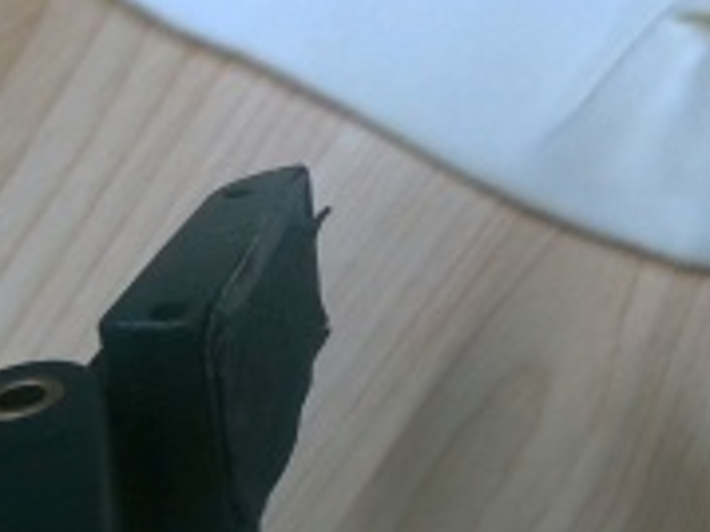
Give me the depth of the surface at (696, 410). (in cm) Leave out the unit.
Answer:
11.7
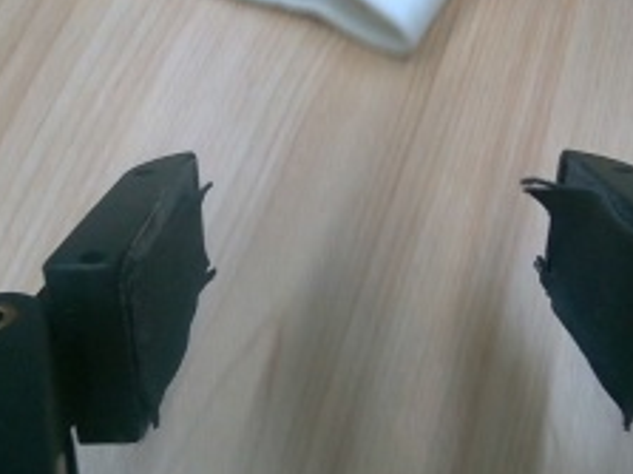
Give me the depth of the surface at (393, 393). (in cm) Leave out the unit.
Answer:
11.8
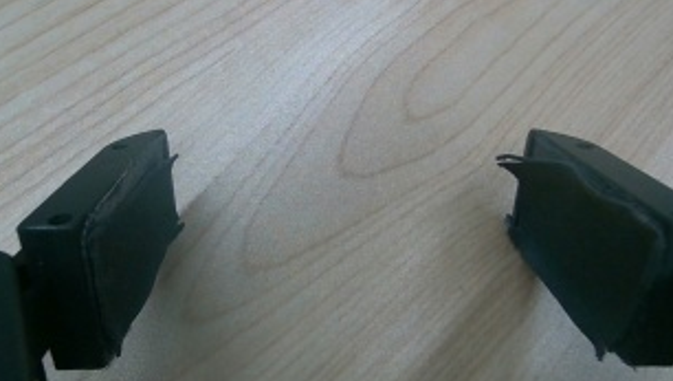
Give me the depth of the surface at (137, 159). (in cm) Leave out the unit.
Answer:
7.7
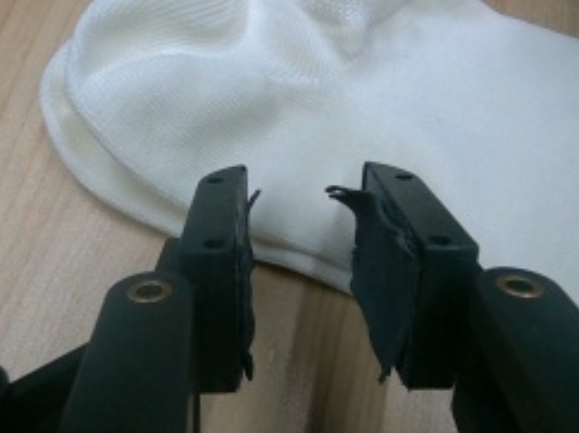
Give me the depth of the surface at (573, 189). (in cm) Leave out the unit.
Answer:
10.8
